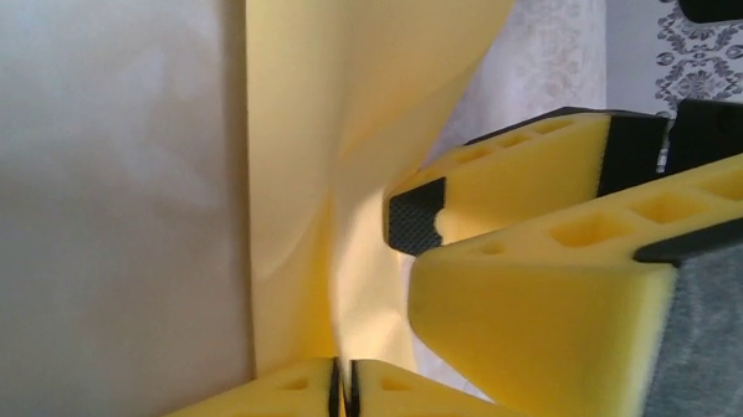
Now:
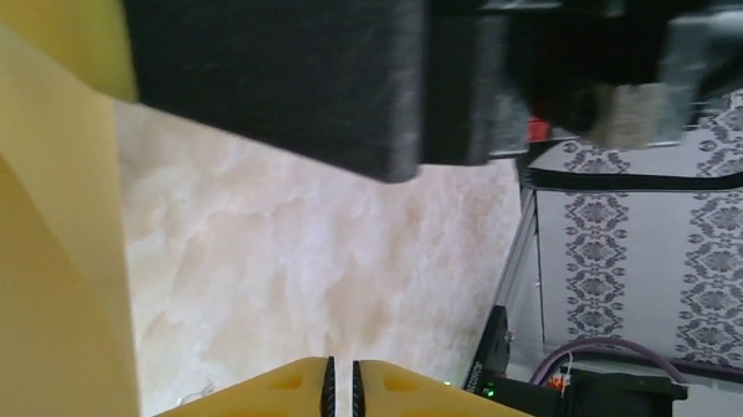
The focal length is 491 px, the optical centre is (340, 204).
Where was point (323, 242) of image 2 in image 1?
hidden
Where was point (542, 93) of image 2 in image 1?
moved
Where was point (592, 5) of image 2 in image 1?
moved
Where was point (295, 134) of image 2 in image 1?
moved
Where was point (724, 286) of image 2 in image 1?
out of view
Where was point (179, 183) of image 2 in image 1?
hidden
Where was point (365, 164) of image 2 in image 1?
moved
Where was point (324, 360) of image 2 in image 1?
on the gripper
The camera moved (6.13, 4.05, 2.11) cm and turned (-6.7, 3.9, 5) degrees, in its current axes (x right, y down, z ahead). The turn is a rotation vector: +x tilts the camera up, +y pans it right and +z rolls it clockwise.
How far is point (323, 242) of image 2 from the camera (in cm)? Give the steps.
Same point in image 1: hidden, so can't triangulate
Depth ≈ 20.0 cm
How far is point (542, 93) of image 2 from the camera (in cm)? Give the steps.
Same point in image 1: it moved, so can't triangulate
Depth ≈ 7.9 cm
